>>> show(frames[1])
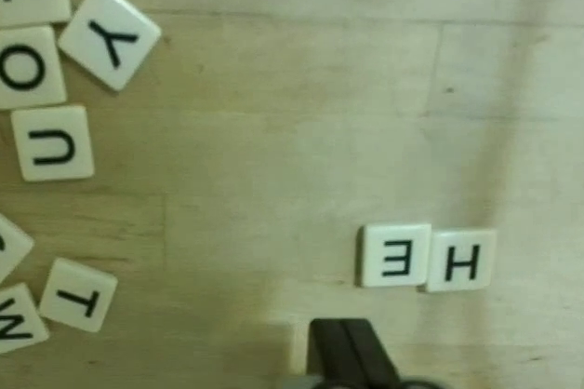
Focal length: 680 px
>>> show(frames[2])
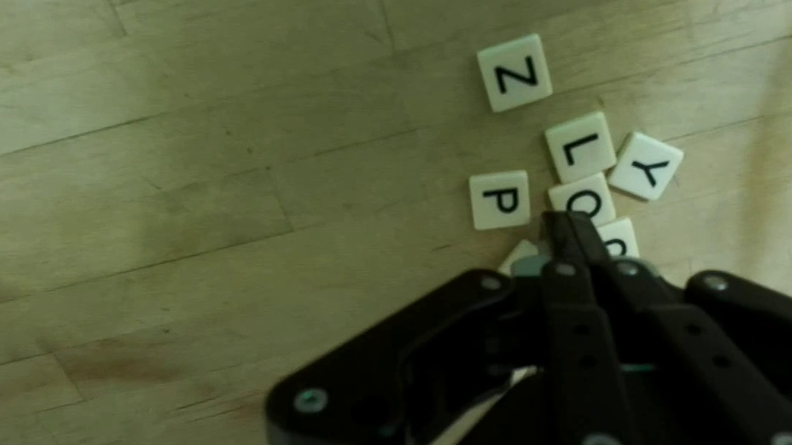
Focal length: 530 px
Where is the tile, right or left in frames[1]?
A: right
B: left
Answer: B
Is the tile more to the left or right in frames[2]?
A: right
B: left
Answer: A
